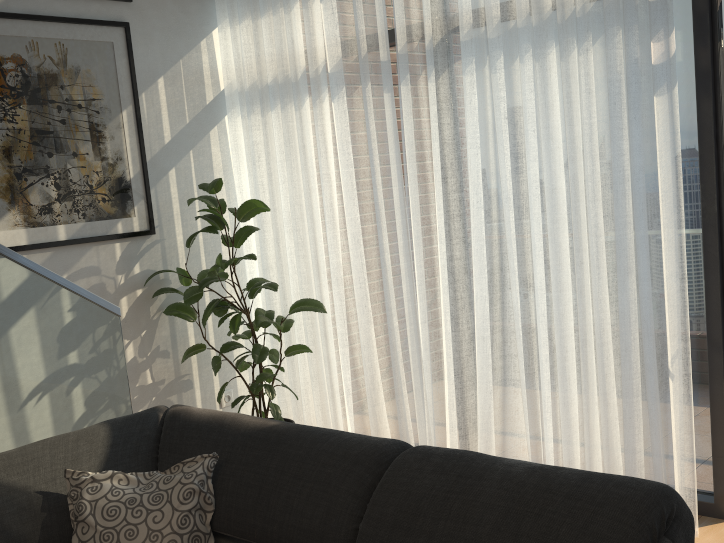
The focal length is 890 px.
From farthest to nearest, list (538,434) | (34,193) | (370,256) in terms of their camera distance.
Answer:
(370,256)
(34,193)
(538,434)

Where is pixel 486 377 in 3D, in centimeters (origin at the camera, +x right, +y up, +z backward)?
(52, -44, -366)

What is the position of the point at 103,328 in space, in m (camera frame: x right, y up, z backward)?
(-0.81, -0.18, -2.79)

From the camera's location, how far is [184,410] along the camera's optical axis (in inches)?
104

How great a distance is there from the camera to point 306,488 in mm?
2092

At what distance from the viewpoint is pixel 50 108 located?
3.88 metres

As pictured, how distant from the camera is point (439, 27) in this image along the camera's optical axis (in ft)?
12.0

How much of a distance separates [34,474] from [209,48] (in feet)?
9.16

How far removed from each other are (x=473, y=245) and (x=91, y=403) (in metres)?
1.64

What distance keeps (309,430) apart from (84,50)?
248 centimetres

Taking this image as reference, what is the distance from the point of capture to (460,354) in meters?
3.73

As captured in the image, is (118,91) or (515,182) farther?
(118,91)

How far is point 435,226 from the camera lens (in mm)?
3851

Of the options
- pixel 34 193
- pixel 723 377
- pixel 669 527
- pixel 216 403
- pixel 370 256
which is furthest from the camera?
pixel 216 403

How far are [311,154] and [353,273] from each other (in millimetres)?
611

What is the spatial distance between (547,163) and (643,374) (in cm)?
87

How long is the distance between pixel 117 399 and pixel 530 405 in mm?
1614

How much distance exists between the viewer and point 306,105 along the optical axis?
4205 mm

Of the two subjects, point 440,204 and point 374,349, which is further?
point 374,349

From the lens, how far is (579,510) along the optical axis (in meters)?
1.67

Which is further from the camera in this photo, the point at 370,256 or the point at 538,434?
the point at 370,256

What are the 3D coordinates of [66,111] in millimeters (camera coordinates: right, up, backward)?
(-1297, 702, -3940)

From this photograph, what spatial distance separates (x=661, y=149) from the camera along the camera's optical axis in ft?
9.94
